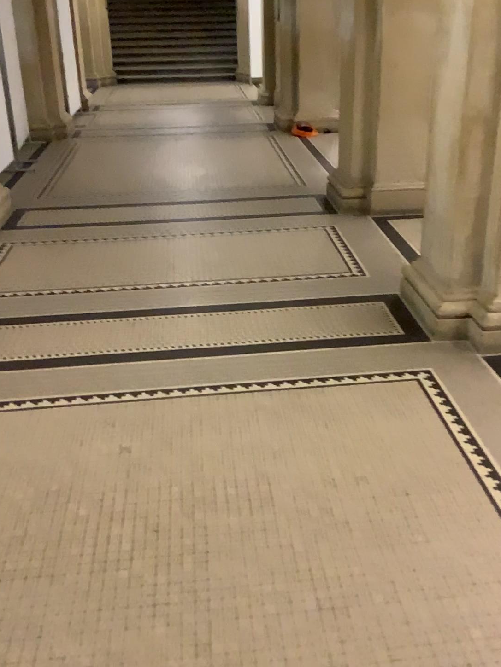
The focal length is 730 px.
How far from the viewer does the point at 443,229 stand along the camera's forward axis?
413 centimetres

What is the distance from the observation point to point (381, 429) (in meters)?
3.36

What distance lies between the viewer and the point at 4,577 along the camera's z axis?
260cm

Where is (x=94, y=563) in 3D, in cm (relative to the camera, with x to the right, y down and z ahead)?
(-55, 80, 264)

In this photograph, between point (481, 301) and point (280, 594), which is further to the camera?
point (481, 301)

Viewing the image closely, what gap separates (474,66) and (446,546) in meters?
2.42

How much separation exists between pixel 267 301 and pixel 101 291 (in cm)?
110

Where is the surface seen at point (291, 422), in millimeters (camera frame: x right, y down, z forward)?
(190, 412, 3439)

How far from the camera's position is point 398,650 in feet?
7.43

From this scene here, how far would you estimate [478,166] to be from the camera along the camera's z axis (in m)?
3.82

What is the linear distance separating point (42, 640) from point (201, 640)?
491 millimetres

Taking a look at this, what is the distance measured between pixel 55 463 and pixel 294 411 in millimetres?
1106

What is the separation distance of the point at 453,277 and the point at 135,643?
104 inches

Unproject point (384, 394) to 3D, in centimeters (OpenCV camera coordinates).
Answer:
(66, 30, 364)

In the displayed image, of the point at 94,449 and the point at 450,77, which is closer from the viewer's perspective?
the point at 94,449

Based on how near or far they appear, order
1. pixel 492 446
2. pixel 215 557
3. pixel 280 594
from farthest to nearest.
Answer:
pixel 492 446 > pixel 215 557 > pixel 280 594

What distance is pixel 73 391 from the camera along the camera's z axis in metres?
3.74

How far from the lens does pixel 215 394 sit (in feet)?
12.1

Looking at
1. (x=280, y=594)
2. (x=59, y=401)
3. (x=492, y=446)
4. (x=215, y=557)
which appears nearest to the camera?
(x=280, y=594)

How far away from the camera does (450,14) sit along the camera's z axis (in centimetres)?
375

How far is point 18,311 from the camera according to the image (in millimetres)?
4564

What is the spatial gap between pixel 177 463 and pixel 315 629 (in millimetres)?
1036

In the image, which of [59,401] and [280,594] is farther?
[59,401]
